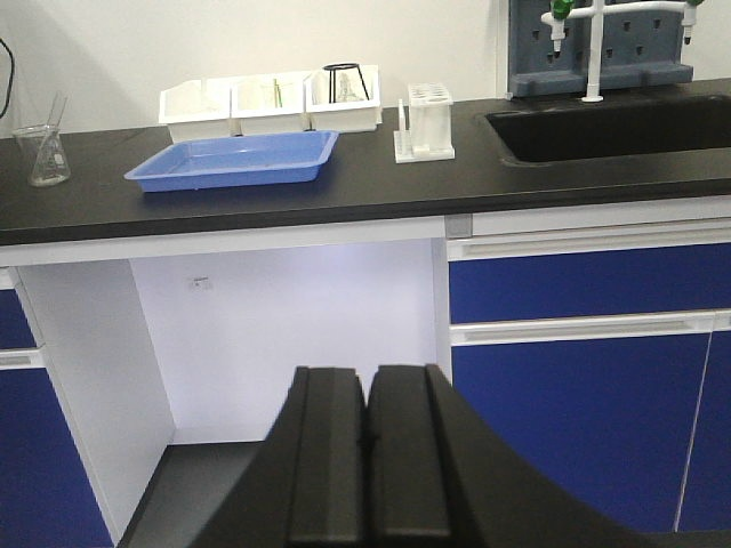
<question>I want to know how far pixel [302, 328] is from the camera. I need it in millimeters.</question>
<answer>1285</answer>
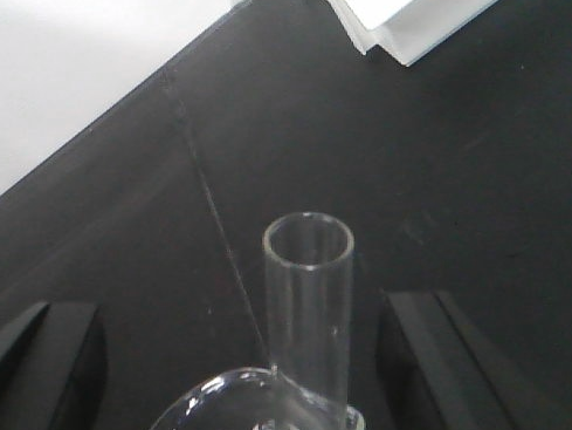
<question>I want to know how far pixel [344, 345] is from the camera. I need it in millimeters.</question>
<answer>128</answer>
